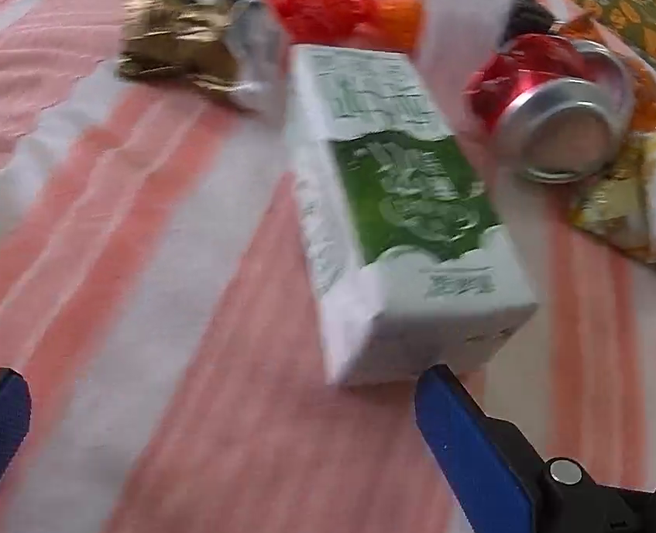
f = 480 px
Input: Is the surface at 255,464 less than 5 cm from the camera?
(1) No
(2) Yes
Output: 1
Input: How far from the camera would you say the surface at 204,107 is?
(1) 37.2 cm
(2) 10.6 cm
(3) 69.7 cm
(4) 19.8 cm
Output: 4
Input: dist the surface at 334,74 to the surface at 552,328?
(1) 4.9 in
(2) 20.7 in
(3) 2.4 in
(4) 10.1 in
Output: 1
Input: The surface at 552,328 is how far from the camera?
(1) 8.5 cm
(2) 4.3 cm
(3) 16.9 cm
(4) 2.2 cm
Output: 3
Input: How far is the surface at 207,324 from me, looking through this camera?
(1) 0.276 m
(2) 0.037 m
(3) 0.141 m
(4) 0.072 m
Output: 3
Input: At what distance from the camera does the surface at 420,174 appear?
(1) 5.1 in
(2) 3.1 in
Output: 1
